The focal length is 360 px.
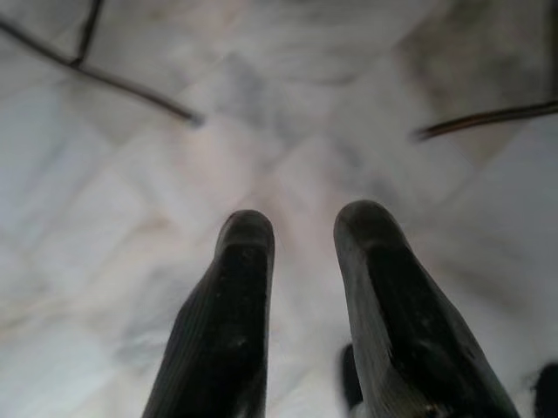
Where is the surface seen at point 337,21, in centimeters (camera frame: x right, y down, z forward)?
(13.2, -44.8, 82.8)

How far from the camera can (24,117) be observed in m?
0.811

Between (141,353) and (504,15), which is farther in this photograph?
(504,15)

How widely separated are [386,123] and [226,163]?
36.5 centimetres

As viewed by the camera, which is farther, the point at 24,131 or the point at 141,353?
the point at 24,131

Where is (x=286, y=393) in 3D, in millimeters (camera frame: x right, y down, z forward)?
(8, 321, 617)

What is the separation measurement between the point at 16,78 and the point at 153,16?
1.177 feet

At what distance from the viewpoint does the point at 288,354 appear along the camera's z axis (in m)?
0.631

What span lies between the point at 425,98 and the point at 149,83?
62.8 cm

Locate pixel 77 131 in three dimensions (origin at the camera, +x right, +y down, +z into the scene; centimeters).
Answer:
(-46.5, -18.1, 79.5)

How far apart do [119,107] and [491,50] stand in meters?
0.865

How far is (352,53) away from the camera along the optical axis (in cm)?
81.2

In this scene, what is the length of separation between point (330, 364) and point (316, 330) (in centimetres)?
6.1

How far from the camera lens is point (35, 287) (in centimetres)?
73.2

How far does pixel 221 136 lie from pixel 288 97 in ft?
0.569

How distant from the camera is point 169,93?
79.0 cm

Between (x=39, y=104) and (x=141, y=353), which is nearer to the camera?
(x=141, y=353)

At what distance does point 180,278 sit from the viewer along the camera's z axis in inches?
26.86

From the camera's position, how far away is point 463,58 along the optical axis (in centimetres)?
81.0

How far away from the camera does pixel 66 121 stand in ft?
2.629

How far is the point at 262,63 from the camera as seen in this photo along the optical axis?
802 millimetres
